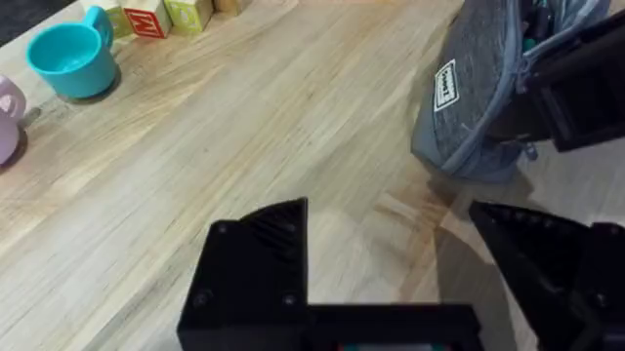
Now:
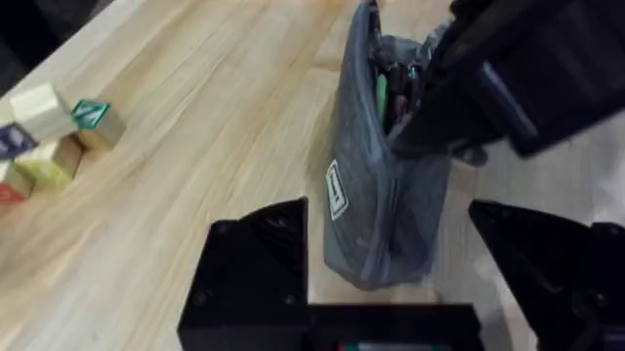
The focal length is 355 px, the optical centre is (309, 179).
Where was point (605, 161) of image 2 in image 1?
out of view
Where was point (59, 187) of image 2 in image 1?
[191, 34]
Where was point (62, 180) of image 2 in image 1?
[195, 29]
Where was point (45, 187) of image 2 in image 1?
[179, 32]
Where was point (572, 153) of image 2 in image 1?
out of view
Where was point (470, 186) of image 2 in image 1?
hidden
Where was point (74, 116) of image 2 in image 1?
out of view
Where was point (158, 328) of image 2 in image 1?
[256, 159]
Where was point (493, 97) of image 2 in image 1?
on the gripper
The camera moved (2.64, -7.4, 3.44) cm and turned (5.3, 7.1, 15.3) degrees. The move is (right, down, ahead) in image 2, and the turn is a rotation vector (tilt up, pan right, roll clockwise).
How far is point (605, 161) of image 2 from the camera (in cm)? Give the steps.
Match in image 1: out of view, so can't triangulate
Estimated depth ≈ 31.2 cm
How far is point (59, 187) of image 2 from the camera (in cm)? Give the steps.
Match in image 1: (191, 34)
Lens distortion: small
Without the rotation = (191, 34) rotated by (-5.3, -7.1, -15.3) degrees = (113, 106)
Shift in y = 106 - 187 = -81 px
Pixels from centre = 106 - 179 = -73 px
Depth = (focal length · move down - pixels from centre · move ahead) / shift = (355 · (-7.4) - (-73) · 3.44) / (-81) = (-2627 - (-251.12)) / (-81) = -2375.88 / (-81) = 29.3 cm
